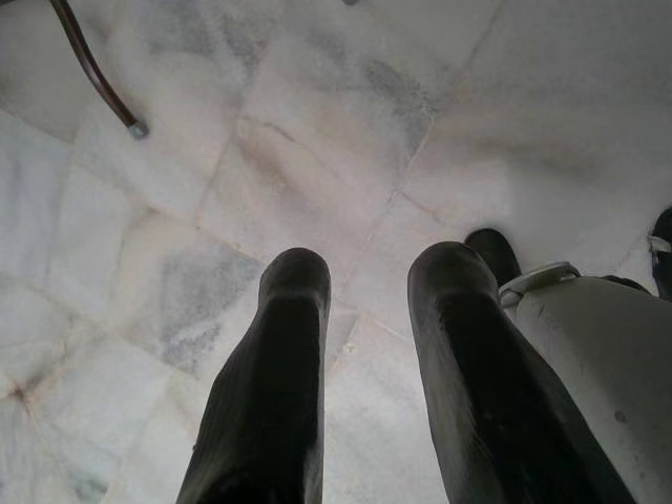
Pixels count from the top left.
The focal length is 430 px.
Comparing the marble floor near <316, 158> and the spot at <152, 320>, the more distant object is the spot at <152, 320>.
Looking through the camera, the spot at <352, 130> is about 62 cm away.
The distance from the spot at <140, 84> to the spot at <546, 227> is 65 cm.
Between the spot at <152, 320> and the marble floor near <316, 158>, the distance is 39 cm.
